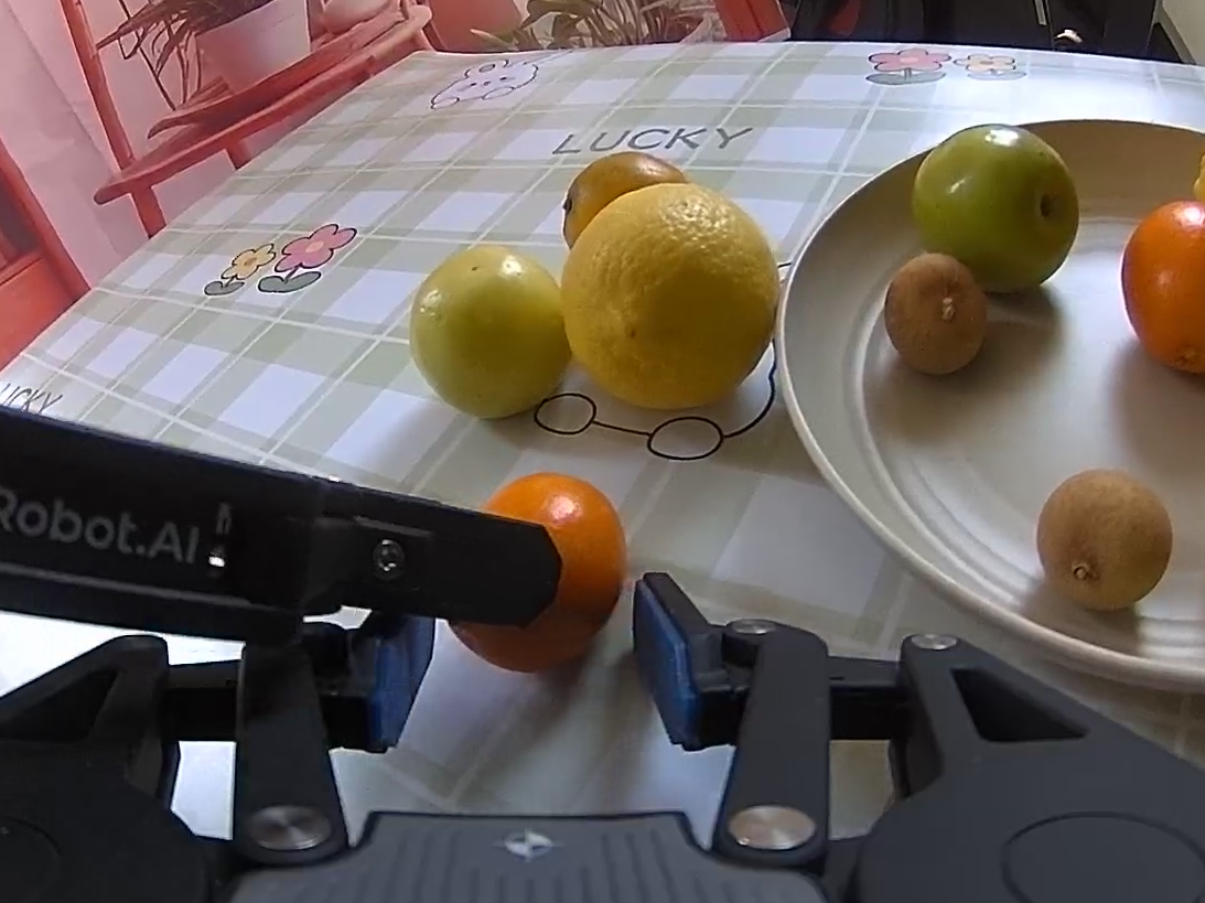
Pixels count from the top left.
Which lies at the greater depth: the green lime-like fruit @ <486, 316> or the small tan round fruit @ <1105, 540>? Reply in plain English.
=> The green lime-like fruit is further.
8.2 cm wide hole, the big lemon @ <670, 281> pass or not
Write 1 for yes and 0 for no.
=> 1
